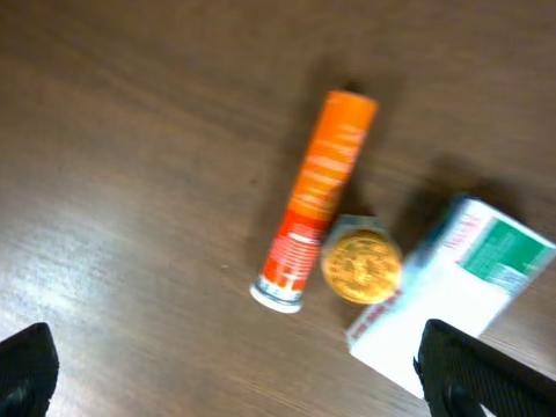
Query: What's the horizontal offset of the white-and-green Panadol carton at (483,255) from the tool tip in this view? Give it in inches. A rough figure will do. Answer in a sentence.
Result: The side offset from the fingertips to the white-and-green Panadol carton works out to 5 inches right.
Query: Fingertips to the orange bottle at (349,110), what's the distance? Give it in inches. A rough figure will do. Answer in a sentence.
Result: The separation between the fingertips and the orange bottle measures 6 inches.
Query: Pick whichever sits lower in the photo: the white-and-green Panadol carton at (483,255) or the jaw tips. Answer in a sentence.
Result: In the photo, the jaw tips appear lower than the white-and-green Panadol carton at (483,255).
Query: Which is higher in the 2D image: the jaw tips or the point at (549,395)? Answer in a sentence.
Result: In the 2D image, the jaw tips appear higher than the point at (549,395).
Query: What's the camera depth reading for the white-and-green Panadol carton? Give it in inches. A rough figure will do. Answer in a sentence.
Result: The distance between the lens and the white-and-green Panadol carton is 8 inches.
